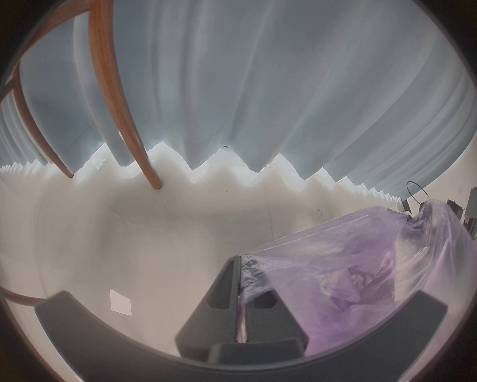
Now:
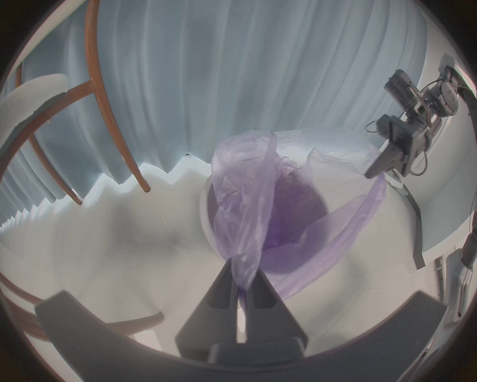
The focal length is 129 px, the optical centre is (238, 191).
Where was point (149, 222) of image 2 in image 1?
[153, 238]
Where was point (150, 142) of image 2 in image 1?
[178, 118]
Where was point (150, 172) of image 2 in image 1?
[168, 158]
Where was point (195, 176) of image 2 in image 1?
[230, 183]
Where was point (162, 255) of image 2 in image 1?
[164, 289]
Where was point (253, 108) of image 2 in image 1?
[340, 120]
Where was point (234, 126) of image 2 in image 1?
[300, 130]
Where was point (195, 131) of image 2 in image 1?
[250, 121]
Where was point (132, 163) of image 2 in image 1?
[139, 148]
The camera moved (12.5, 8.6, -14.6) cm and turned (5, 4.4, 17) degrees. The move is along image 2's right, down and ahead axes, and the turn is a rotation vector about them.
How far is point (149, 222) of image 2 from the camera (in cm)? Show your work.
In image 1: (153, 238)
Lens distortion: too large to triangulate
Depth ≈ 38.7 cm
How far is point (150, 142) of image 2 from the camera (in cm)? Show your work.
In image 1: (178, 118)
Lens distortion: too large to triangulate
Depth ≈ 39.6 cm
